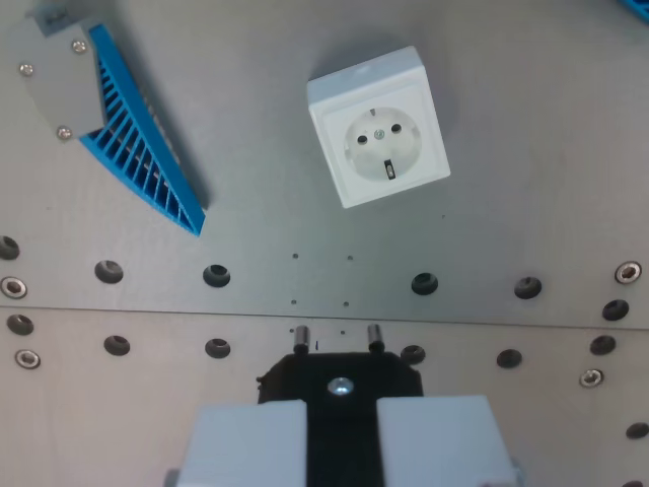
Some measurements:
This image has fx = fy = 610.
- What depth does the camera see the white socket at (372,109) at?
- 308 mm from the camera.
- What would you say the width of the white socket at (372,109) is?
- Around 59 mm, I'd say.
